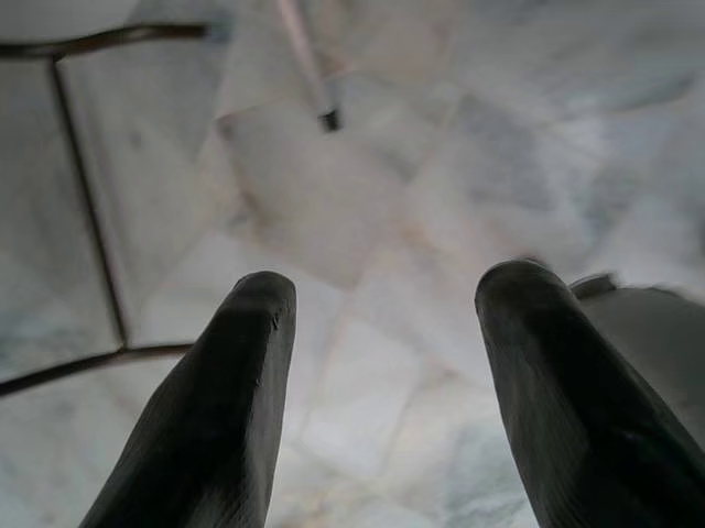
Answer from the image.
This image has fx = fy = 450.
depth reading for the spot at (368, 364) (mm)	671
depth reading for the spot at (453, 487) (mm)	663
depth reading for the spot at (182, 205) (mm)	775
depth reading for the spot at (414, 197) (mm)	631
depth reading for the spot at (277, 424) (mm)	84
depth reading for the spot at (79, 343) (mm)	823
